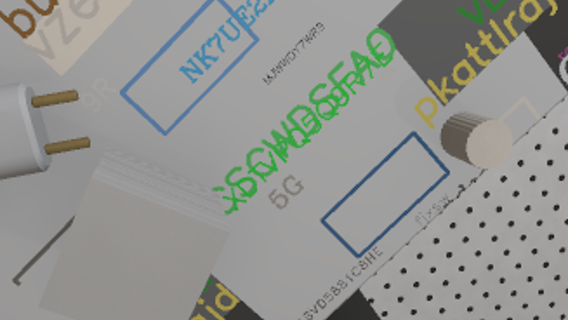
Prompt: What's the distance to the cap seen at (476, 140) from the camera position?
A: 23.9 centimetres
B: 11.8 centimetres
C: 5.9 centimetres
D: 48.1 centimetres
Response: A

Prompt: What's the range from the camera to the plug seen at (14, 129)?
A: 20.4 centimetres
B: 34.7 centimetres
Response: A

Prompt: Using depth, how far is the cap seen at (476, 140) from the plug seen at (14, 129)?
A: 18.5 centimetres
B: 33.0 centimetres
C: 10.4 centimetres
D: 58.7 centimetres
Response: A

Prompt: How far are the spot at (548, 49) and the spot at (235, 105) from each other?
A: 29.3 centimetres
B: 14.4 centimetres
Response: B

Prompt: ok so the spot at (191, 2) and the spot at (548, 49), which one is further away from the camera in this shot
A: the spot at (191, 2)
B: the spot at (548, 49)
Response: B

